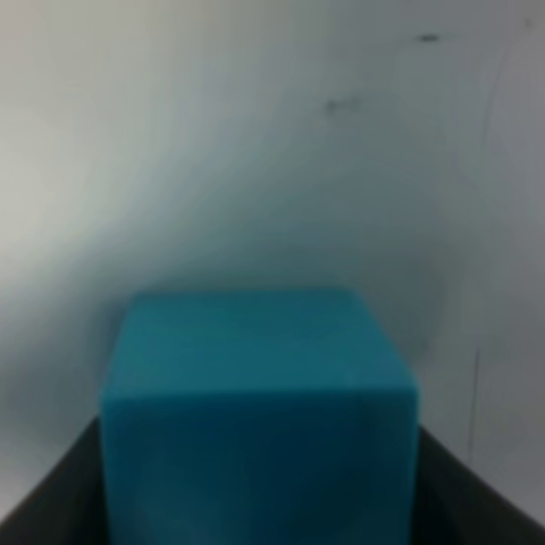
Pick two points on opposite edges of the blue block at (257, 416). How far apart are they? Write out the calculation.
Actual size ≈ 3.6 cm
Endpoints: (100, 416), (417, 416)
Apparent size = 417 - 100 = 317 px
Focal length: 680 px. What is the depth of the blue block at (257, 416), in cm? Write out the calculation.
Distance from the camera = focal length × actual size / apparent size = 680 × 3.6 / 317 = 7.7 cm
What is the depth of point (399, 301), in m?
0.110
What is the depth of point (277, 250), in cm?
10.7
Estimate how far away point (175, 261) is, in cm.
10.7
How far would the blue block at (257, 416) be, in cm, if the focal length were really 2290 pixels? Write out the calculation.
Distance from the camera = focal length × actual size / apparent size = 2290 × 3.6 / 317 = 26.0 cm
